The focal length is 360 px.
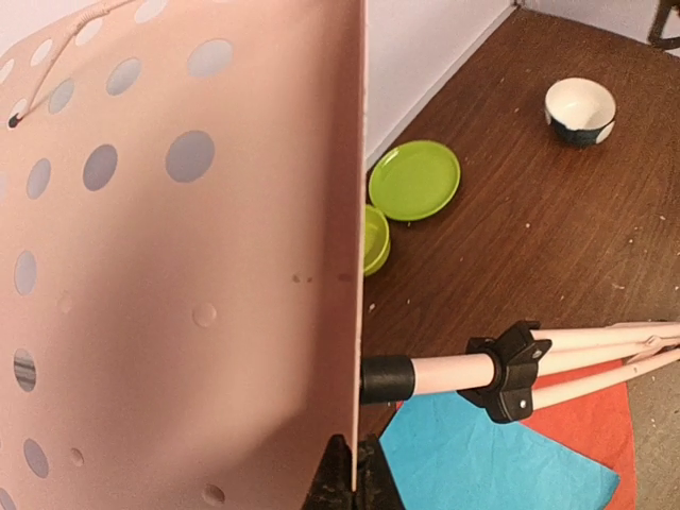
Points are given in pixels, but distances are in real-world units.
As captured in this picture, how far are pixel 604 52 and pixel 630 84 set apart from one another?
0.10 metres

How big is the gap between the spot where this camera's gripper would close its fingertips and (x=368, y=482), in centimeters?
2.6

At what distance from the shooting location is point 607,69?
0.47 meters

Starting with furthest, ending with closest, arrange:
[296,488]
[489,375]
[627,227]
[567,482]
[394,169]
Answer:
[394,169] > [627,227] > [567,482] > [489,375] > [296,488]

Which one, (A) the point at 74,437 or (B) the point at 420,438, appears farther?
(B) the point at 420,438

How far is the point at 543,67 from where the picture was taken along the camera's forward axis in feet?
1.76

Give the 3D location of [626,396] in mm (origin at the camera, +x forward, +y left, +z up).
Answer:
(317, -328, -155)

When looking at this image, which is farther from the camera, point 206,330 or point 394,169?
point 394,169

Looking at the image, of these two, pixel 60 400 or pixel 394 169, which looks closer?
pixel 60 400

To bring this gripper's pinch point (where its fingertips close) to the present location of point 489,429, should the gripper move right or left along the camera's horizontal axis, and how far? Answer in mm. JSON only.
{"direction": "right", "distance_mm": 168}

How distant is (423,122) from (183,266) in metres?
0.59

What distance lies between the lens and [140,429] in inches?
4.17

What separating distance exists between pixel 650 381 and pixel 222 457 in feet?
1.51

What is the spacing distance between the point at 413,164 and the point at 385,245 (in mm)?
175

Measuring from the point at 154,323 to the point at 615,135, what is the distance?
0.63m

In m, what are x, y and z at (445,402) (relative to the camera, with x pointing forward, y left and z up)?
(0.417, -0.121, -0.171)

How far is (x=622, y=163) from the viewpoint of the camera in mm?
415

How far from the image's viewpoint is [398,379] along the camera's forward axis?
0.15m

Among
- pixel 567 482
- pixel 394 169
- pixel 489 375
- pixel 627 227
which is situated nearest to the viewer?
pixel 489 375

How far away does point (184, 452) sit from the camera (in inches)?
4.08

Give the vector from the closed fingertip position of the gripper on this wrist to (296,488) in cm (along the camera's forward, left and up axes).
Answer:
(0.7, 1.8, -1.9)

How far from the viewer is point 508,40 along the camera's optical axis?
60.0cm

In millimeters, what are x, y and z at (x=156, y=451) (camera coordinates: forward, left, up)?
(105, 70, -67)

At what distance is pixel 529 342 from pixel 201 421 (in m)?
0.15

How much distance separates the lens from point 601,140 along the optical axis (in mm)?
414

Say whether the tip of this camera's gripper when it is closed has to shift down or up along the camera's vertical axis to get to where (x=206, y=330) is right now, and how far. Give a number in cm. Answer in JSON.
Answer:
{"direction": "up", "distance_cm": 3.2}

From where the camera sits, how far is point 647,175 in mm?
389
